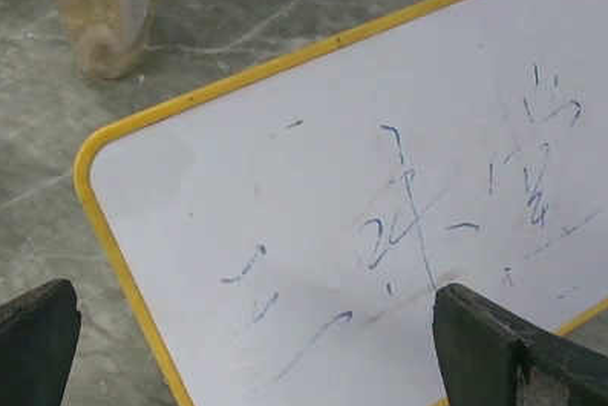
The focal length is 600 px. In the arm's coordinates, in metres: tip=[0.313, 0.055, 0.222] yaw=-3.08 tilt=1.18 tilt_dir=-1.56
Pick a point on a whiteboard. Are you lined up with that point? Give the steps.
Whiteboard: pixel (285, 213)
Where the gripper would land if lowered straight down: (236, 340)
Error right in the picture ≈ 0.019 m
Error up in the picture ≈ 0.054 m
Picture right, in the arm's axes = (cos(yaw), sin(yaw)) = (cos(-3.08), sin(-3.08)) = (-0.998, -0.062)
Picture up, in the arm's axes = (-sin(yaw), cos(yaw)) = (0.062, -0.998)
Move = error right × picture right + error up × picture up = 0.019 × (-0.998, -0.062) + 0.054 × (0.062, -0.998) = (-0.016, -0.055) m
New position = tip + move = (0.313, 0.055) + (-0.016, -0.055) = (0.297, 0.000) m
Distance to move = √((-0.016)² + (-0.055)²) = 0.057 m
Lined up (within 0.02 m)? 0.057 ≥ 0.02, so no
